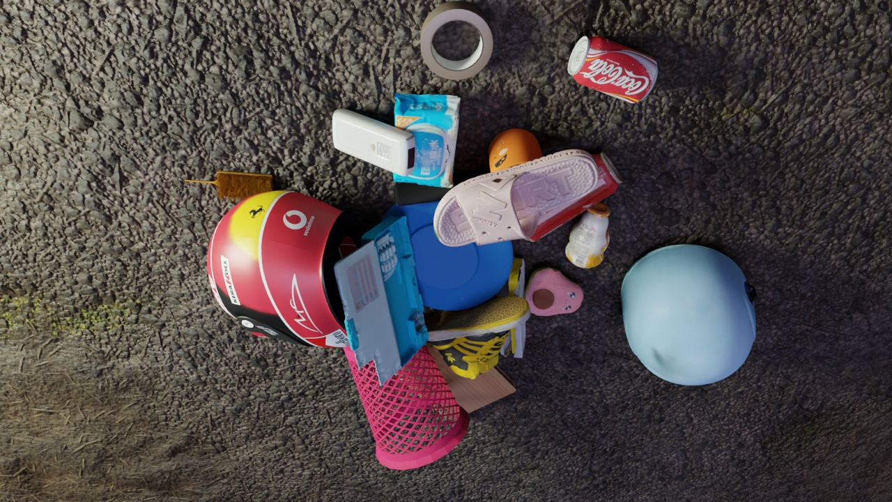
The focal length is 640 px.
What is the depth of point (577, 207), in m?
0.94
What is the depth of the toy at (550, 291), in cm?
110.8
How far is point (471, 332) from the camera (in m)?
1.05
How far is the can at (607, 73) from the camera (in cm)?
84.6
